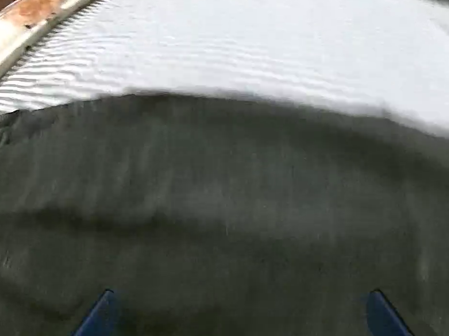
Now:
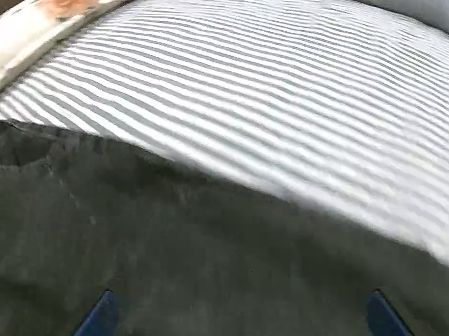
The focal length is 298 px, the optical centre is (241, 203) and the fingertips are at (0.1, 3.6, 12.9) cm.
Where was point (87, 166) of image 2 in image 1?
[90, 122]
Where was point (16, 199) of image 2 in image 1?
[27, 162]
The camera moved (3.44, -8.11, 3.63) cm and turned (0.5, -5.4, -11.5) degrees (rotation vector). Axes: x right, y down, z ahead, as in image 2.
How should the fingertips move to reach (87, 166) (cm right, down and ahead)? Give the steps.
In image 1: (90, 122)
Lens distortion: too large to triangulate
Depth by eye ≈ 25.7 cm
Right of the camera ≈ -14.9 cm
Down from the camera ≈ -3.6 cm
Offset = (right, down, depth) - fingertips = (-14.9, -3.6, 25.7) - (0.1, 3.6, 12.9) = (-15.0, -7.2, 12.8) cm
Between the fingers? no
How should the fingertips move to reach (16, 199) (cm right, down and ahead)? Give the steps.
In image 1: (27, 162)
Lens distortion: too large to triangulate
Depth by eye ≈ 23.8 cm
Right of the camera ≈ -22.8 cm
Down from the camera ≈ -0.4 cm
Offset = (right, down, depth) - fingertips = (-22.8, -0.4, 23.8) - (0.1, 3.6, 12.9) = (-22.9, -4.0, 10.9) cm
Between the fingers? no
